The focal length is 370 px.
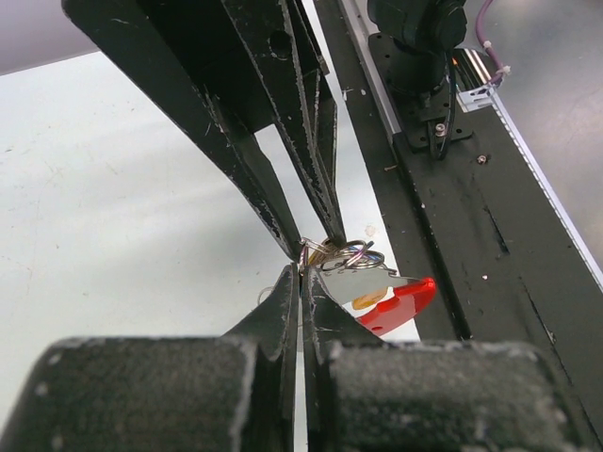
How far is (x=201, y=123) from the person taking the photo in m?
0.139

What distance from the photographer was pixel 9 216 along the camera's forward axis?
45.2 cm

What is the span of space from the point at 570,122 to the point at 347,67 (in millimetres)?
276

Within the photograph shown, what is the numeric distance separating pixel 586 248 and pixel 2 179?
0.683 m

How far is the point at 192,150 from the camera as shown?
1.497 ft

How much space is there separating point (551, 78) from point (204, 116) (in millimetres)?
465

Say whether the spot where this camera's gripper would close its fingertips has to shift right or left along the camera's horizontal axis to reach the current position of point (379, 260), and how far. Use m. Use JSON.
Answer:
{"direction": "right", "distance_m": 0.037}

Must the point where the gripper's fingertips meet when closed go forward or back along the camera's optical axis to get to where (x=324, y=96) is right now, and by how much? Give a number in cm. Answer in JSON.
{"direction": "forward", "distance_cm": 3.6}

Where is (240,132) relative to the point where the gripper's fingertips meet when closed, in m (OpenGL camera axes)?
(-0.026, 0.060, -0.012)

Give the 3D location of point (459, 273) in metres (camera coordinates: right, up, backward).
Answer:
(0.144, -0.042, -0.342)

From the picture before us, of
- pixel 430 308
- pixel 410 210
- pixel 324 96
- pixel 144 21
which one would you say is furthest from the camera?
pixel 410 210

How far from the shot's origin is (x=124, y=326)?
366 millimetres

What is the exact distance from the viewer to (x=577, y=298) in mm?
319

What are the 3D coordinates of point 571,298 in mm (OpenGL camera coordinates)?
(233, -61, -319)

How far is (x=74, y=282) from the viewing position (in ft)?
1.301

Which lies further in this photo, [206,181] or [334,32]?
[334,32]

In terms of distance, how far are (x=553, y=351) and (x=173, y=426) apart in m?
0.358

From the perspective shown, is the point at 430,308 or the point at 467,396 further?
the point at 430,308

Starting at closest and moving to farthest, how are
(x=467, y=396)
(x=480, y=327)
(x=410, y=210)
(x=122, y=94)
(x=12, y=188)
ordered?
1. (x=467, y=396)
2. (x=480, y=327)
3. (x=410, y=210)
4. (x=12, y=188)
5. (x=122, y=94)

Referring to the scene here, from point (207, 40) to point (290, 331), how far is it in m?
0.110

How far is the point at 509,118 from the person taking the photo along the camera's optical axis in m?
0.413

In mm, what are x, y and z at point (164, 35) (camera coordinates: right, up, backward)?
(-47, 65, -122)

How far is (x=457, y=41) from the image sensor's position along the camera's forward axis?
1.154 feet

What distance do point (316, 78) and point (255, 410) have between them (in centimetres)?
15.5

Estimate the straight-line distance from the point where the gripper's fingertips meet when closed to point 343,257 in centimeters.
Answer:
2.6

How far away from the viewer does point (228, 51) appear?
5.51 inches

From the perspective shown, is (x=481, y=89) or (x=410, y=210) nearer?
(x=410, y=210)
